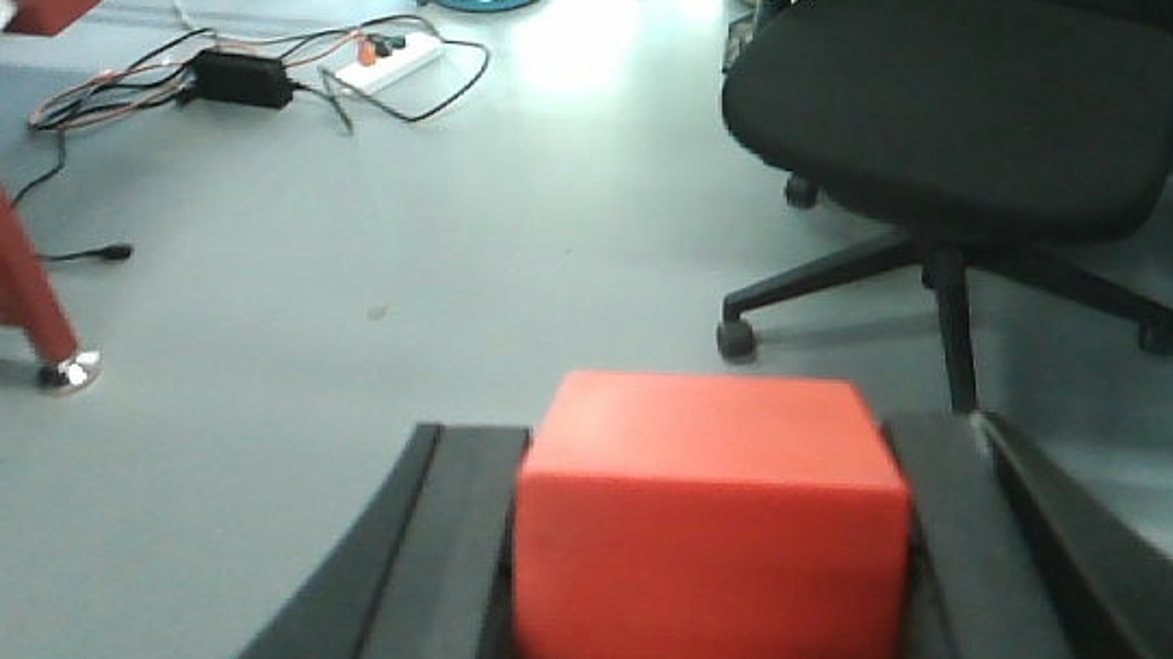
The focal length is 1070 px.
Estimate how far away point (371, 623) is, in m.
0.078
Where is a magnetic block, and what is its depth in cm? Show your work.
Location: (716, 521)
Endpoints: (514, 563), (905, 563)
Apparent size = 905 − 514 = 391 px
Real size ≈ 3.2 cm
Depth = focal length × real size ÷ apparent size = 1070 × 3.2 ÷ 391 = 8.8 cm
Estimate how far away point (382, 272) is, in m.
1.641
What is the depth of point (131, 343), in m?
1.532
